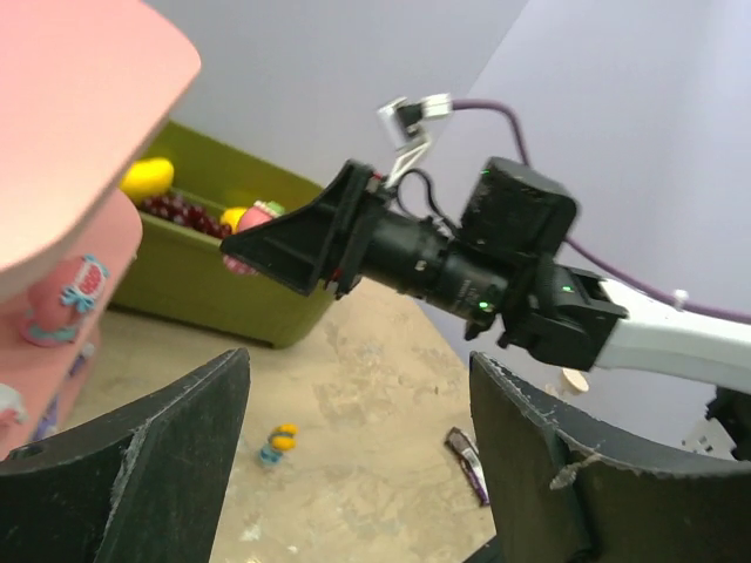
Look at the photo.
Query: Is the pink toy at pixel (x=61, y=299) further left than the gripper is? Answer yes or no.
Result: Yes
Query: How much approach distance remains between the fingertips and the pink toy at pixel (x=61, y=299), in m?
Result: Around 0.091 m to go.
